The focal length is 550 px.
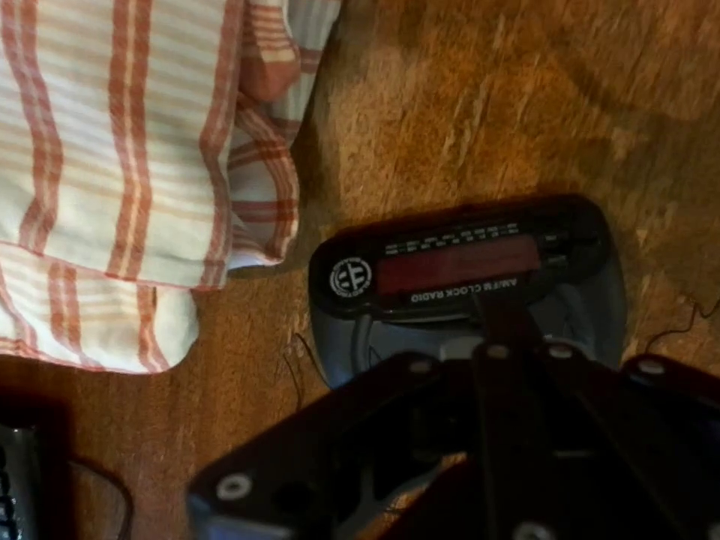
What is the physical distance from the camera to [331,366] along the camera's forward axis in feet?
0.786

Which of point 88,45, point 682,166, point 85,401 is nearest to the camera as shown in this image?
point 88,45

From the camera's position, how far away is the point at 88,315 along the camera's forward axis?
0.635ft

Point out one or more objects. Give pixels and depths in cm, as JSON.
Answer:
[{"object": "clock", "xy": [461, 265], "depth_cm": 22.7}]

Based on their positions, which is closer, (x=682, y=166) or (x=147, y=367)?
(x=147, y=367)

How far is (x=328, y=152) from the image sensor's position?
24.8 centimetres

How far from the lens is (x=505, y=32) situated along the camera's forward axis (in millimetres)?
221

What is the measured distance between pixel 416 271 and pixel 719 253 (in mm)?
144

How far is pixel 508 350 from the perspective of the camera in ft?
0.416

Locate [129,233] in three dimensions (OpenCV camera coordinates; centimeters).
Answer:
(-7.3, -1.2, 18.0)

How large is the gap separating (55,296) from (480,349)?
0.143 metres

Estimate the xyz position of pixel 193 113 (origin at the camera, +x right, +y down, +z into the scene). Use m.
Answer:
(-0.051, -0.049, 0.174)

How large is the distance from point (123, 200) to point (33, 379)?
19.3cm

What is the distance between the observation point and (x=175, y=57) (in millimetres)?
164

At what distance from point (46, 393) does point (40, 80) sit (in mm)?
217

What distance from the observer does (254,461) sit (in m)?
0.092

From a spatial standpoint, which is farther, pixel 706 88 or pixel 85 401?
pixel 85 401

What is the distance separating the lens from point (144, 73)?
0.535 feet
